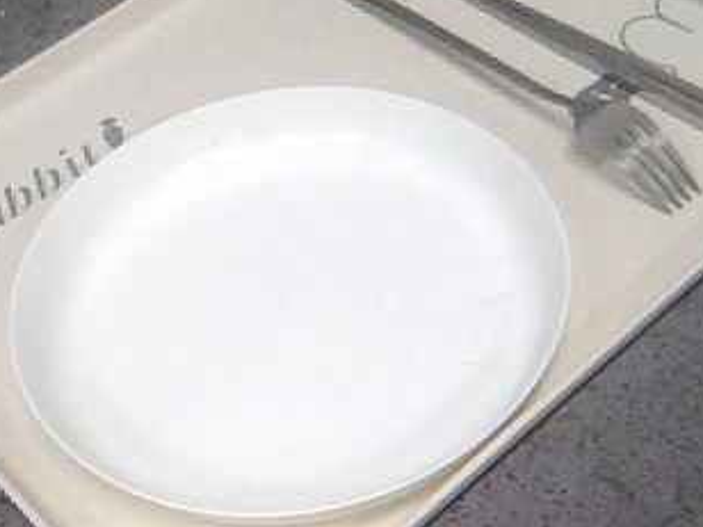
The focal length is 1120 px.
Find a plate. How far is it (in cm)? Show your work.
Location: (293, 302)
Endpoints: (12, 304), (567, 304)
Size in pixels = 567 - 12 = 555 px
Real size ≈ 18.1 cm
Depth = focal length · real size / size in pixels = 1120 · 18.1 / 555 = 36.5 cm
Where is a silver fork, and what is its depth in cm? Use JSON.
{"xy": [617, 135], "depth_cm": 39.3}
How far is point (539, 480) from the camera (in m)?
0.335
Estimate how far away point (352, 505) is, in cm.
31.7
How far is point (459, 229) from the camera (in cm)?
38.8
